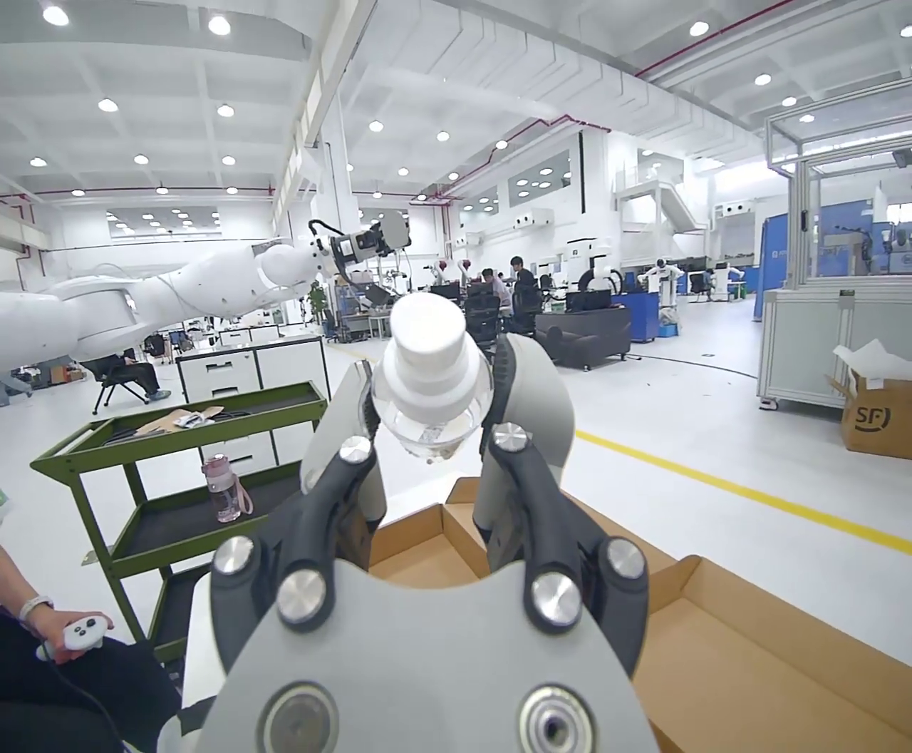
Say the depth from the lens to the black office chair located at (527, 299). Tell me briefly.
The depth is 430.0cm.
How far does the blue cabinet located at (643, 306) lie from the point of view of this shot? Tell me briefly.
That's 426.9cm.
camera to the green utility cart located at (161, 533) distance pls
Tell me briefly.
It's 103.7cm away.
